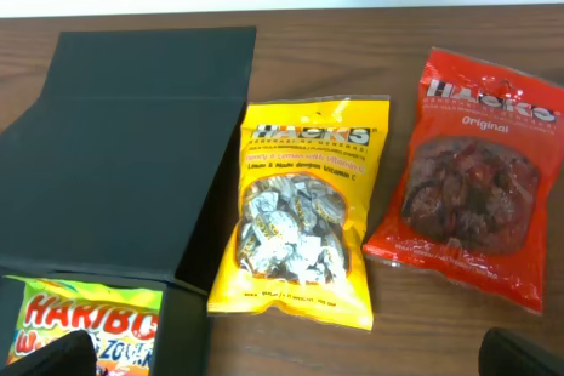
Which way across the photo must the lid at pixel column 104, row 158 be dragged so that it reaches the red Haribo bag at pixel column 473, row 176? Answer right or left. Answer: Right.
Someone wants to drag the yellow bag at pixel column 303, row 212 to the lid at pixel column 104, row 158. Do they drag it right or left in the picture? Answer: Left.
